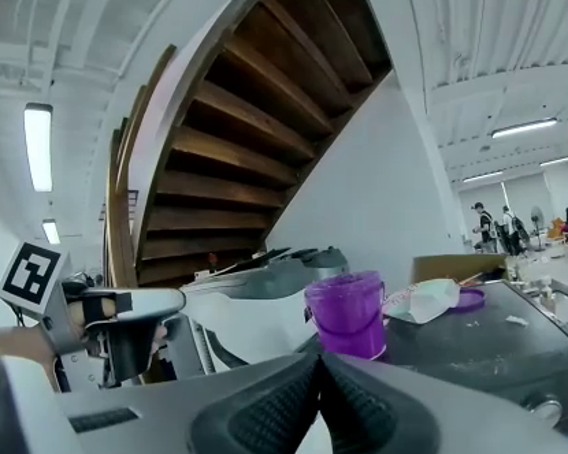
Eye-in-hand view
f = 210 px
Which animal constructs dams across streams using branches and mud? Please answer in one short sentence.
The beaver constructs dams using branches and mud.

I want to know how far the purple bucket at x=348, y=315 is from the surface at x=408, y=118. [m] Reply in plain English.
The vector from the purple bucket at x=348, y=315 to the surface at x=408, y=118 has a length of 1.76 meters.

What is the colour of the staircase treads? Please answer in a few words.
Dark brown.

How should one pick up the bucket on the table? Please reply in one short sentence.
Grip it by its rim or handle and keep it upright in case it holds anything.

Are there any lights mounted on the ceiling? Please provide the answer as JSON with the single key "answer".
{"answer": "yes"}

